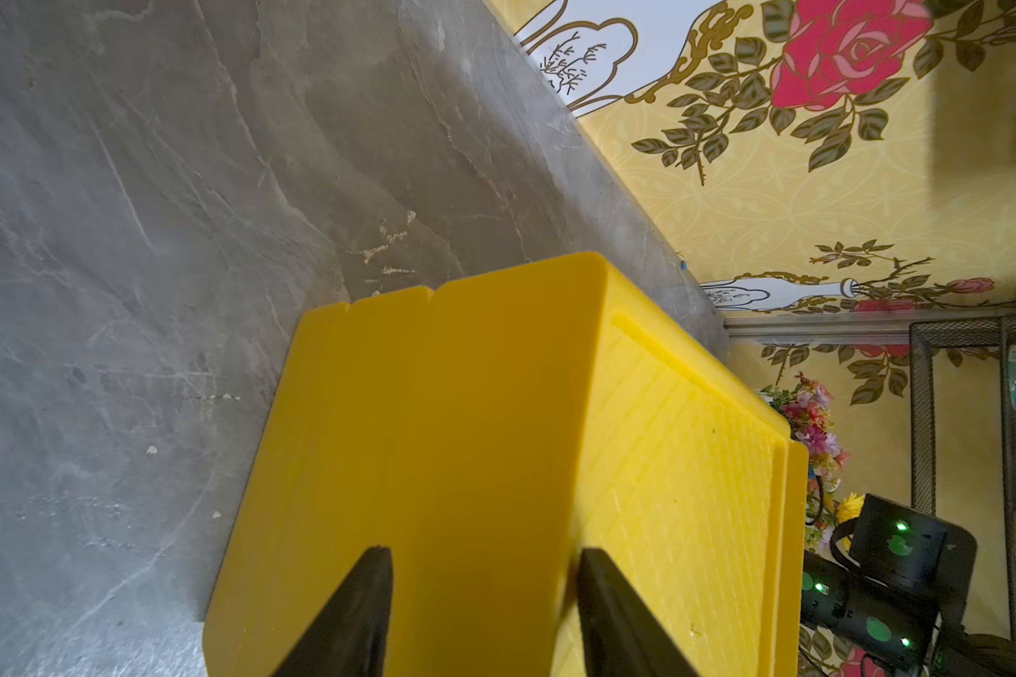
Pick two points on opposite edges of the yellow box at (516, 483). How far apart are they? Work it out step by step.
Physical size ≈ 30.8 cm
Edge pixels: (249, 483), (803, 483)
Size in pixels = 803 - 249 = 554 px
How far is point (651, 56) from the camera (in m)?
0.40
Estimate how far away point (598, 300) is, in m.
0.09
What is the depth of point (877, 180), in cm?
45.9
